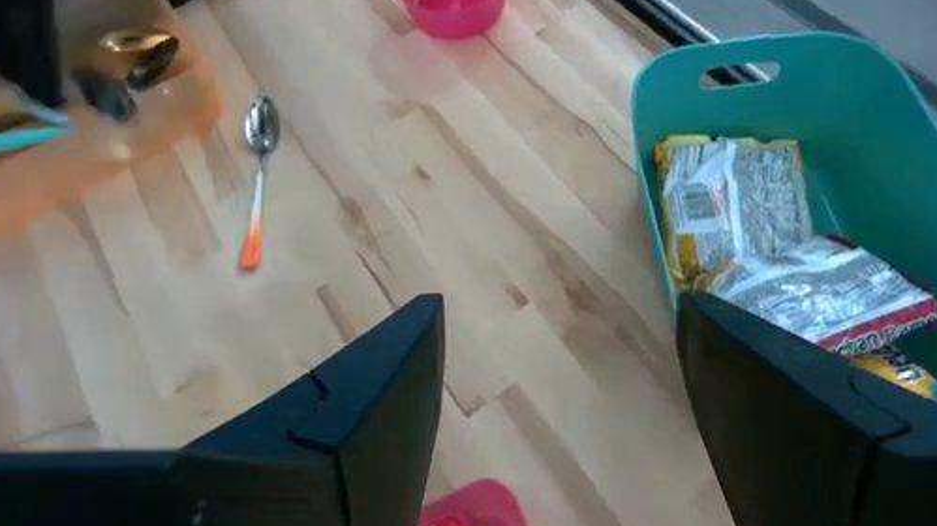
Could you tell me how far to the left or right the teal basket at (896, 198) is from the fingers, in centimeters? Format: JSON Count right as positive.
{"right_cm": 25.6}
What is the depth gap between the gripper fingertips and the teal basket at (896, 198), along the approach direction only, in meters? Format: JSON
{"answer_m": 0.312}
